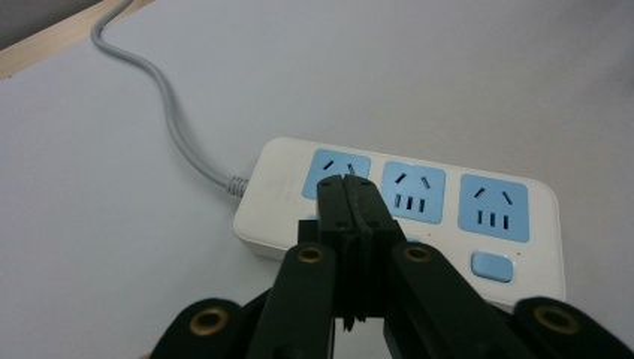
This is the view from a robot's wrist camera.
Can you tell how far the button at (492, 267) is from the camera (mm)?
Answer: About 154 mm.
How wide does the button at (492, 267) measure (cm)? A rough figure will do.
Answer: Close to 1 cm.
